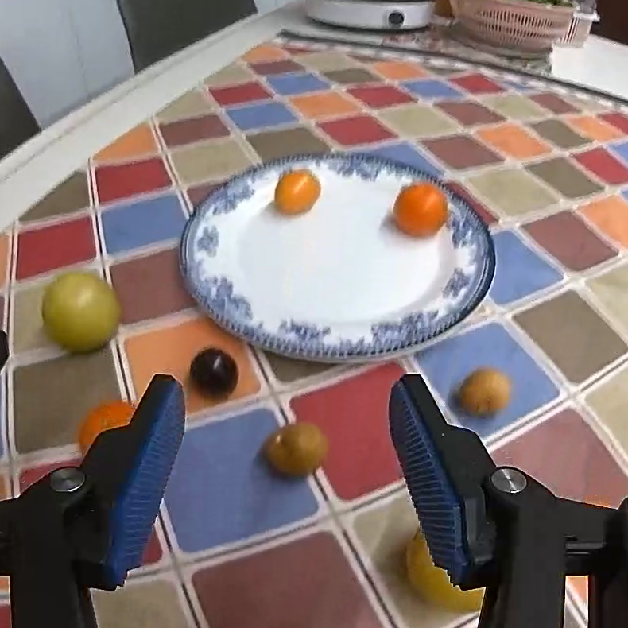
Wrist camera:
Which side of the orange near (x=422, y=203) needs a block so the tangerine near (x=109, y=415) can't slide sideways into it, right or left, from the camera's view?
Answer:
left
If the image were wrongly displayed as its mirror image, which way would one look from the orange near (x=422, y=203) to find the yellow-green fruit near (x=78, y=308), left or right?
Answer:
right
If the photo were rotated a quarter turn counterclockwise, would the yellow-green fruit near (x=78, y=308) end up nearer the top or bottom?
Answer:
bottom
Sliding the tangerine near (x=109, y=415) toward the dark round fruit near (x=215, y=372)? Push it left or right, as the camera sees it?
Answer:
right
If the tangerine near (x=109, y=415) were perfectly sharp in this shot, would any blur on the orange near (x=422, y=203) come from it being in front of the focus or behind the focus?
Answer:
behind the focus
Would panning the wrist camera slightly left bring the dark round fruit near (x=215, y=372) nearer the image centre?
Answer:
yes
